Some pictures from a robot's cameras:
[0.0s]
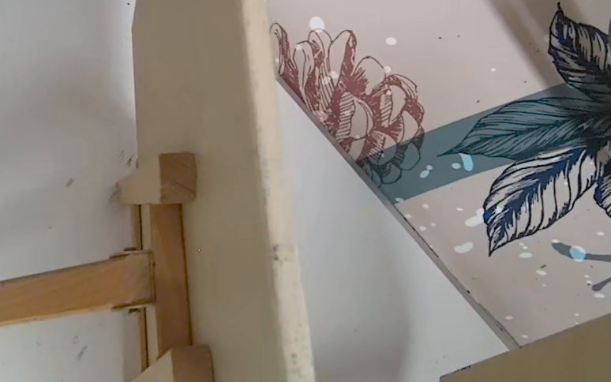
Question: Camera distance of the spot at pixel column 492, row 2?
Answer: Roughly 547 mm

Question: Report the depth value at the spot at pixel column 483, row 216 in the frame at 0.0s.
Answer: Roughly 779 mm

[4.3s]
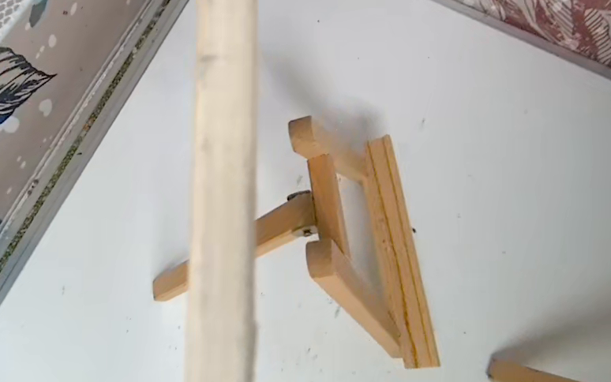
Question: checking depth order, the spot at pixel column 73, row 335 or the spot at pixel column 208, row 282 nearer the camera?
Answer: The spot at pixel column 208, row 282

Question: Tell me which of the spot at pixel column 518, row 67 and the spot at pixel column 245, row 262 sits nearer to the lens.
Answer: The spot at pixel column 245, row 262

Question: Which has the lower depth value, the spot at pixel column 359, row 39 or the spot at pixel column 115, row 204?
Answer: The spot at pixel column 115, row 204

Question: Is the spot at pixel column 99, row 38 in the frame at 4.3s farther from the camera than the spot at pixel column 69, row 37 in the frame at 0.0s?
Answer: Yes

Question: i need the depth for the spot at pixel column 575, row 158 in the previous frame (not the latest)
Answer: Roughly 669 mm

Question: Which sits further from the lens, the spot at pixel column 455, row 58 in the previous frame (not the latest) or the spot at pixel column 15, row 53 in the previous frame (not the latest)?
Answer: The spot at pixel column 455, row 58 in the previous frame (not the latest)

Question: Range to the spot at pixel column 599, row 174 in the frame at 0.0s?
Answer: Roughly 676 mm

